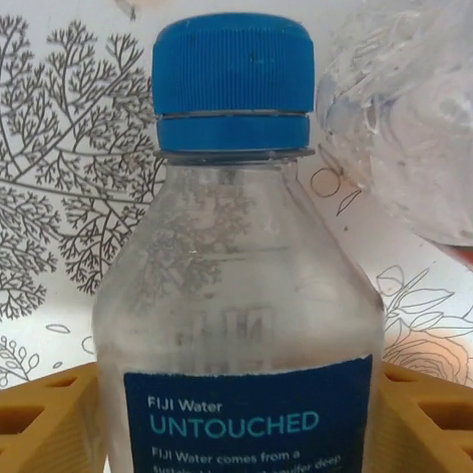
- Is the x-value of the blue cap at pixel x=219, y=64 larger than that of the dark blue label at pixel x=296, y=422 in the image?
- No.
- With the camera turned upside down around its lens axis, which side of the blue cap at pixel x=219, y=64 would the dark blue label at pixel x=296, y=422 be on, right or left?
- Left.
